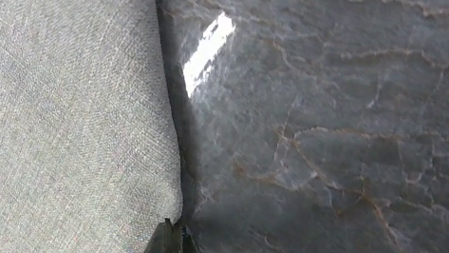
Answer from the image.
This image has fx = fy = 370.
Query: Is my end effector aligned on the cloth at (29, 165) inside 2 inches? Answer in JSON.
Result: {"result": false}
Query: How far from the camera would you say the cloth is in inches? Round it. Answer in JSON.
Result: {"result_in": 7}
